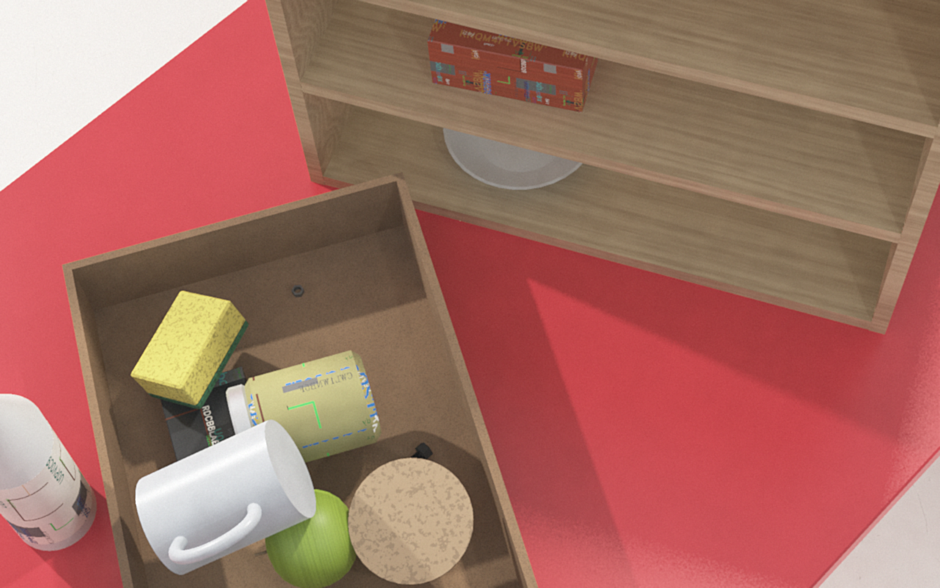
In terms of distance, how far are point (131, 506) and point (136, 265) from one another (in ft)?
0.68

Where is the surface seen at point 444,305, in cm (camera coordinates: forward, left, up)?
(132.5, 2.1, -0.9)

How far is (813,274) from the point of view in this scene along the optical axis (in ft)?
4.56

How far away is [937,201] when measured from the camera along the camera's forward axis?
1.44 meters

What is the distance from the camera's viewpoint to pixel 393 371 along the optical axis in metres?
1.38

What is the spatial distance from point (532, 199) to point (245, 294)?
269 millimetres

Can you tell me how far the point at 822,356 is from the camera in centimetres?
136.7

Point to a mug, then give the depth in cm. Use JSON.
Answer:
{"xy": [225, 497], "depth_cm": 118.0}

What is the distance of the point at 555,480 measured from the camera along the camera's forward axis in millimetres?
1325

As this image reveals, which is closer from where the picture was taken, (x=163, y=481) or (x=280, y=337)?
(x=163, y=481)

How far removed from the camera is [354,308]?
1412 millimetres

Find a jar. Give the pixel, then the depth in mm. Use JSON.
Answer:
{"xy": [311, 405], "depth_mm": 1259}

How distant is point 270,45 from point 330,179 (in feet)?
0.59

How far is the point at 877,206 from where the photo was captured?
1.25m

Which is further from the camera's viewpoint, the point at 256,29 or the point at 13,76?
the point at 13,76

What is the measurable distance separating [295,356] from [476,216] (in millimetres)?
204

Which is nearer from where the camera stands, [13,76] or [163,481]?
[163,481]

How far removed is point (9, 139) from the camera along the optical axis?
263.5 cm

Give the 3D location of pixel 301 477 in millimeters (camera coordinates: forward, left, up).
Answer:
(1229, 129, -140)
